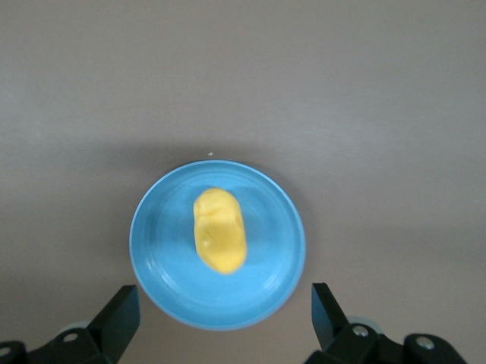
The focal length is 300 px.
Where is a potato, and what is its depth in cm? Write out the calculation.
Position in the image: (219, 230)
Edge pixels: (214, 187), (224, 274)
Apparent size = sqrt((224 - 214)^2 + (274 - 187)^2) = 88 px
Physical size ≈ 9.4 cm
Depth = focal length * physical size / apparent size = 300 * 9.4 / 88 = 32.0 cm
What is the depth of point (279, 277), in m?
0.348
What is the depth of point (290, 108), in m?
0.334
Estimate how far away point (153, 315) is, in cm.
37.0
